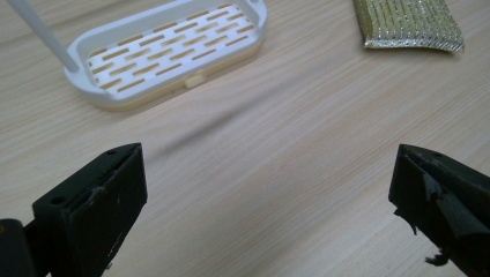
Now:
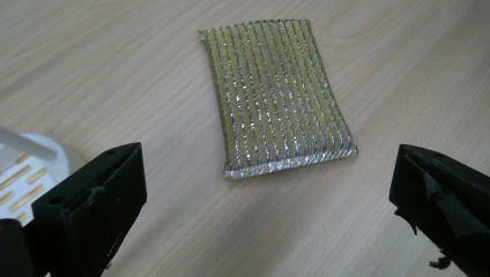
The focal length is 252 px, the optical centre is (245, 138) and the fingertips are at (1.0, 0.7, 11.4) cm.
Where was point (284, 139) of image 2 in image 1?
[408, 27]
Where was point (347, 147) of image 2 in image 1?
[457, 42]
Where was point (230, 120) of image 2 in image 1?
[366, 5]
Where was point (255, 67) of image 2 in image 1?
out of view
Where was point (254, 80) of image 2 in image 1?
out of view
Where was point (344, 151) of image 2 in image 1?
[455, 47]
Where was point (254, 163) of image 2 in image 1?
[388, 38]
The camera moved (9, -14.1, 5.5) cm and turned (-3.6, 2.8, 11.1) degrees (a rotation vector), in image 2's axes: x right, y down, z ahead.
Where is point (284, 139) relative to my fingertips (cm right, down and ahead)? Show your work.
Same point in image 1: (408, 27)
Lens distortion: small
Without the rotation = (408, 27) rotated by (3.6, -2.8, -11.1) degrees = (370, -18)
Disparity in y = -18 − 139 = -157 px
Pixels from centre = -18 − 138 = -156 px
Depth = (focal length × move down − pixels from centre × move ahead) ÷ disparity = (252 × (-14.1) − (-156) × 5.5) ÷ (-157) = (-3553.2 − (-858)) ÷ (-157) = -2695.2 ÷ (-157) = 17.2 cm
Right of the camera = (x − centre x) × depth ÷ focal length = (284 − 245) × 17.2 ÷ 252 = 2.7 cm
Down from the camera = (y − centre y) × depth ÷ focal length = (139 − 138) × 17.2 ÷ 252 = 0.1 cm
Offset = (right, down, depth) − fingertips = (2.7, 0.1, 17.2) − (1.0, 0.7, 11.4) = (1.7, -0.6, 5.8) cm
Would the fingertips close on that exact spot? no
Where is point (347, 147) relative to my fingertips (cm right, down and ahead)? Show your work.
Same point in image 1: (457, 42)
Lens distortion: small
Without the rotation = (457, 42) rotated by (3.6, -2.8, -11.1) degrees = (419, -11)
Disparity in y = -11 − 147 = -158 px
Pixels from centre = -11 − 138 = -149 px
Depth = (focal length × move down − pixels from centre × move ahead) ÷ disparity = (252 × (-14.1) − (-149) × 5.5) ÷ (-158) = (-3553.2 − (-819.5)) ÷ (-158) = -2733.7 ÷ (-158) = 17.3 cm
Right of the camera = (x − centre x) × depth ÷ focal length = (347 − 245) × 17.3 ÷ 252 = 7.0 cm
Down from the camera = (y − centre y) × depth ÷ focal length = (147 − 138) × 17.3 ÷ 252 = 0.6 cm
Offset = (right, down, depth) − fingertips = (7.0, 0.6, 17.3) − (1.0, 0.7, 11.4) = (6.0, -0.1, 5.9) cm
Would the fingertips close on that exact spot? no
